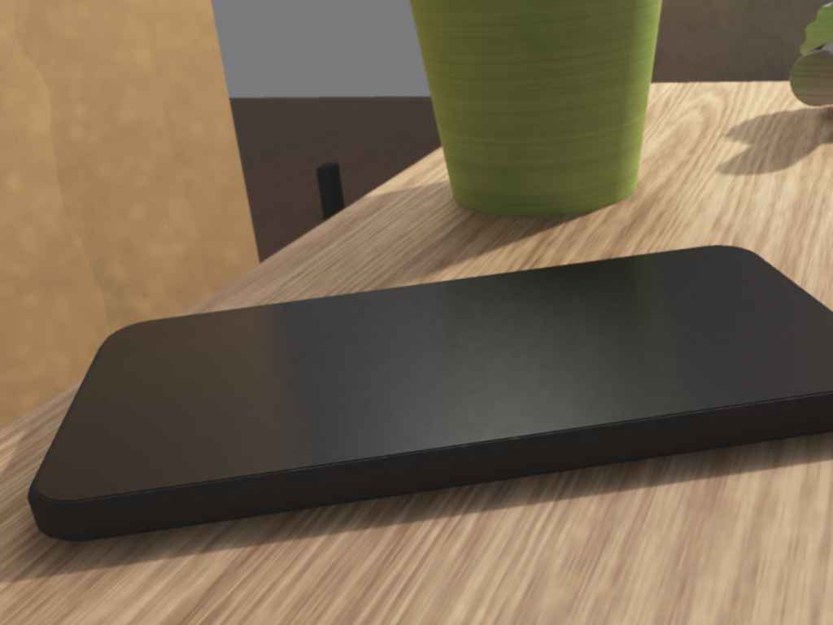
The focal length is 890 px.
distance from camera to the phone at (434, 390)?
170 mm or so.

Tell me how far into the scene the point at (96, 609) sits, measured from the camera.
The depth is 136 mm.

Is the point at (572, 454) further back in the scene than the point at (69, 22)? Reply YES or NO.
NO

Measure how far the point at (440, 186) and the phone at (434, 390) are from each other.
About 162 mm apart.

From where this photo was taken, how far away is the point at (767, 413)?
154 mm or so.

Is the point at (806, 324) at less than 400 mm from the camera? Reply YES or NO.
YES

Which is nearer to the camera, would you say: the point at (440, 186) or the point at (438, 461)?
The point at (438, 461) is closer.

